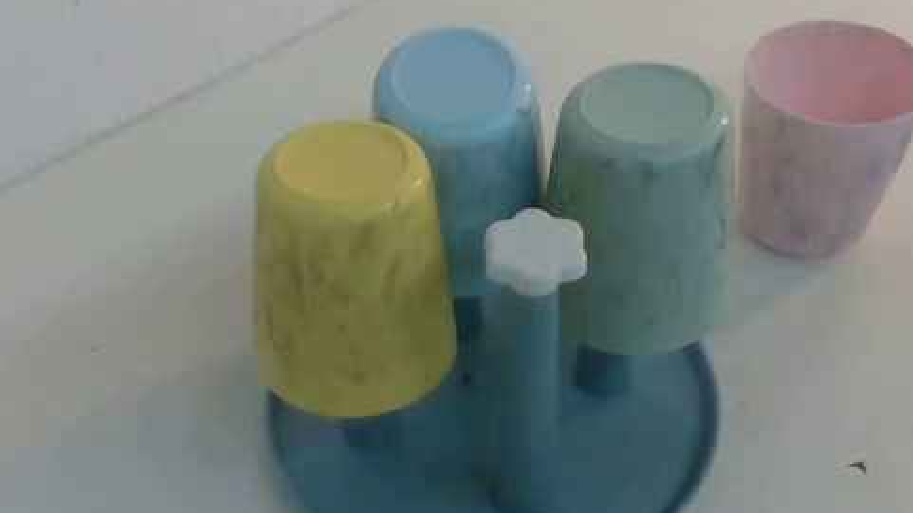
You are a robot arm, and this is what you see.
### Before I pick it up, is the pink cup wider than 4.8 centimetres? True or false?
True

### Please tell me how long the pink cup is. Answer in a sentence.
That's around 10.5 centimetres.

### Give me the depth of the pink cup. Answer in a sentence.
I'd say 52.8 centimetres.

